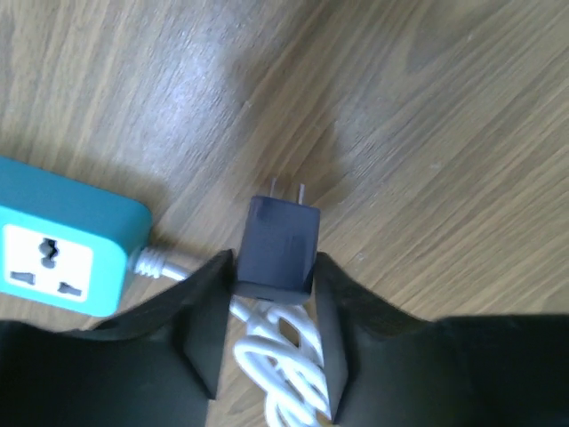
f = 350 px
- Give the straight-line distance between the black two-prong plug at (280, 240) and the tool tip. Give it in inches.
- Approx. 0.6 in
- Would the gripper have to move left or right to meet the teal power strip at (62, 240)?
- Left
